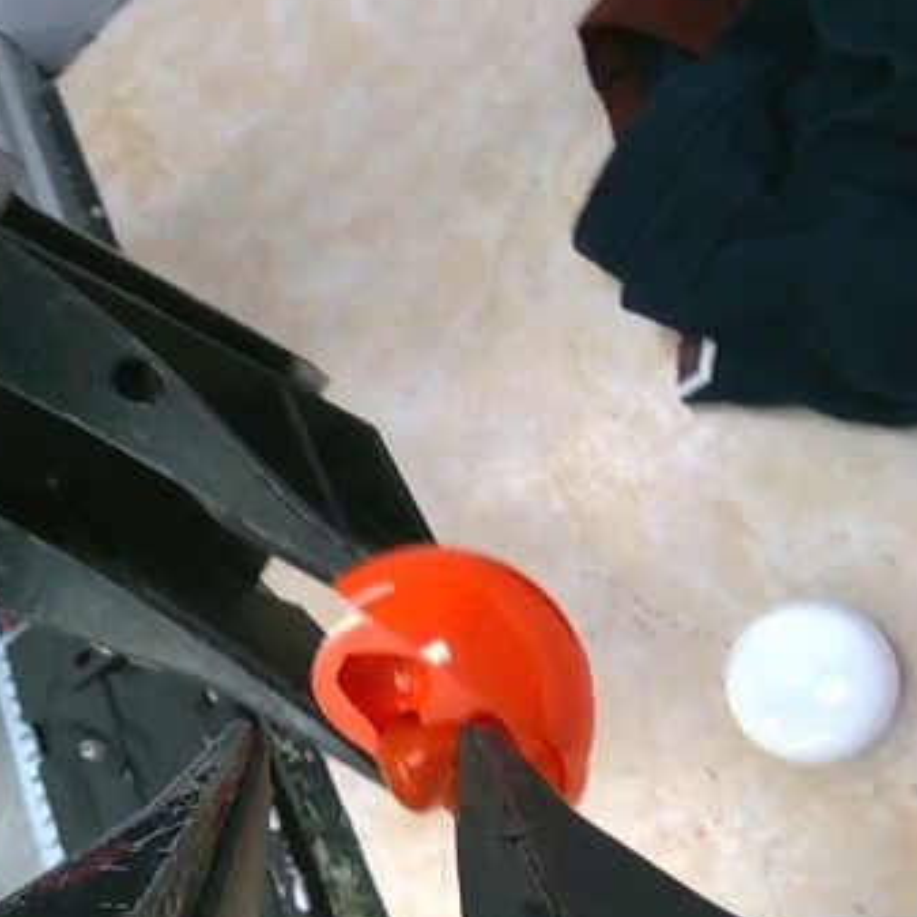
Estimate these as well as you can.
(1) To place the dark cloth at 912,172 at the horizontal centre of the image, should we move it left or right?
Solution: left
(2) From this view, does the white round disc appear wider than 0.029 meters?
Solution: Yep.
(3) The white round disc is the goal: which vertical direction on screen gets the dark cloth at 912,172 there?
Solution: down
